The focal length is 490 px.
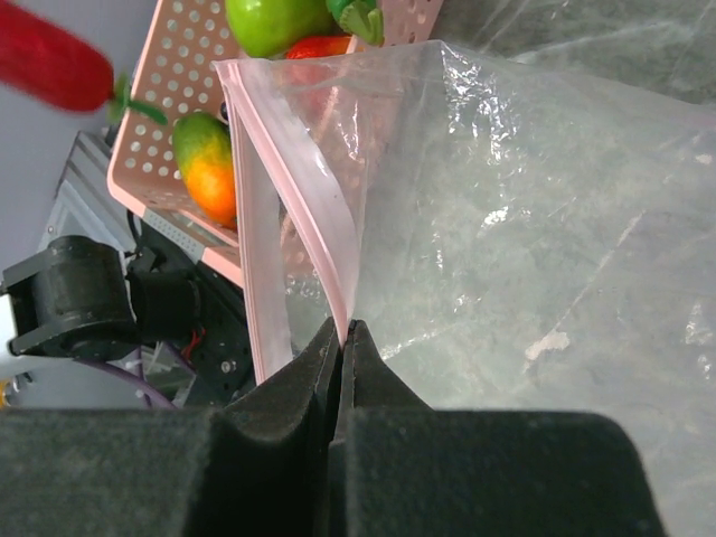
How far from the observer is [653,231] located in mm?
264

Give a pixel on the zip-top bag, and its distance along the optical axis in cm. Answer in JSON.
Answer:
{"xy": [553, 201], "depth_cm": 29.4}

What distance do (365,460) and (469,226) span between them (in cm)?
30.3

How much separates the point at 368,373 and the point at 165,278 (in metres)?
0.372

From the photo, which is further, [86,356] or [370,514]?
[86,356]

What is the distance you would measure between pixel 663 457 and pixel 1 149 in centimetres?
68.3

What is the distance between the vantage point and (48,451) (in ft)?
0.104

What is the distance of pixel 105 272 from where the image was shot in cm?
36.1

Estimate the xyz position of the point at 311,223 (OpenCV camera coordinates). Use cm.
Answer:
(-1.2, -1.2, 12.4)

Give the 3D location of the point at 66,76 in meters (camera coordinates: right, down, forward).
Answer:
(-0.097, -0.064, 0.161)

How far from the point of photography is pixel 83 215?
590 mm

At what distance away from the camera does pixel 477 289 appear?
1.043ft

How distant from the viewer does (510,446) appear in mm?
32

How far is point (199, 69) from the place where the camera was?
1.403 feet

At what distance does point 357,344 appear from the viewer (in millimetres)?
116

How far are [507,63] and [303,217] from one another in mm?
249

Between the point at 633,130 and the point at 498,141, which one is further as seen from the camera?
the point at 498,141

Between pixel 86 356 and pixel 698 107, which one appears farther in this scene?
pixel 86 356
